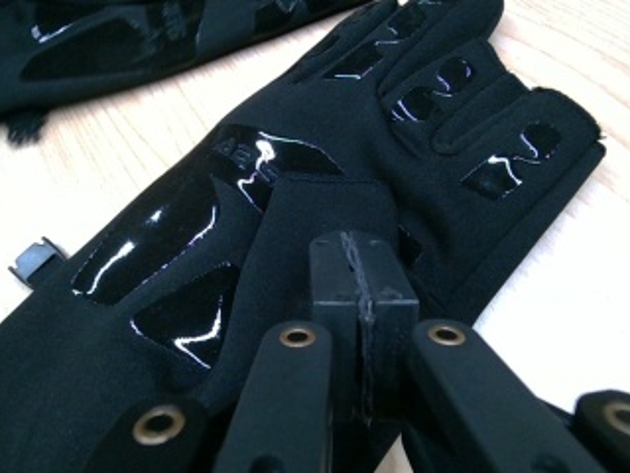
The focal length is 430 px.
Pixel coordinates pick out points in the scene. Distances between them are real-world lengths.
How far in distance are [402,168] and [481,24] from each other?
8.1cm

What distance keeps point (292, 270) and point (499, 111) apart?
0.257 ft

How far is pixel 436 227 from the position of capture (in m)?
0.103

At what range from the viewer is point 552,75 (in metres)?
0.149

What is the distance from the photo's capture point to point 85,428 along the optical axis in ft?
0.277

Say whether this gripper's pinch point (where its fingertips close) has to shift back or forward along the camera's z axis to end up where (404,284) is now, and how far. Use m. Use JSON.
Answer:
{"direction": "back", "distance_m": 0.034}

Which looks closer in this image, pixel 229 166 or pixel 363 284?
pixel 363 284

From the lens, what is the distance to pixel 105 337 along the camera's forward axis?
0.303 feet

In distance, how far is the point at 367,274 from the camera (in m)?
0.083

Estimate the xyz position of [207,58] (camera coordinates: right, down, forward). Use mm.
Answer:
(-41, -68, 163)

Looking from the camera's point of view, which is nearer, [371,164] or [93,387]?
[93,387]

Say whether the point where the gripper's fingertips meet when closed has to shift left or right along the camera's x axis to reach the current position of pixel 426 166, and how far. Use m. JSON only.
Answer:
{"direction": "right", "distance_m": 0.022}

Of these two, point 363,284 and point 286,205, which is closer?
point 363,284

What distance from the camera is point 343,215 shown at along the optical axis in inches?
4.17

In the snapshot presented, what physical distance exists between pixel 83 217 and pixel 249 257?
0.071m

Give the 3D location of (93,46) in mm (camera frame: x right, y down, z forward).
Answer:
(-83, -71, 157)

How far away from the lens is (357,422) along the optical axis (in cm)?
7.7

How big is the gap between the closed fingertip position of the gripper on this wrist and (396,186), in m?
0.026

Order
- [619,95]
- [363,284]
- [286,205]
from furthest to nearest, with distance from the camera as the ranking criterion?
[619,95] > [286,205] > [363,284]

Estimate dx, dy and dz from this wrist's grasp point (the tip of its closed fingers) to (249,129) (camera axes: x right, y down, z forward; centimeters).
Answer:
(-2.6, -3.9, 0.8)

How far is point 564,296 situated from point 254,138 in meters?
0.094

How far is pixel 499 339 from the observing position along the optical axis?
11.2 cm

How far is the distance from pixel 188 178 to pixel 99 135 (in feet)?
0.198

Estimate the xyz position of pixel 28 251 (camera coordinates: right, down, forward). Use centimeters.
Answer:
(-9.0, 0.5, 13.1)

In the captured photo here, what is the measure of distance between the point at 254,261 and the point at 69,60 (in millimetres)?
119

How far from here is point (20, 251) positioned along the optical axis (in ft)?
0.434

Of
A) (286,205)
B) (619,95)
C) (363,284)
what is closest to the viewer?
(363,284)
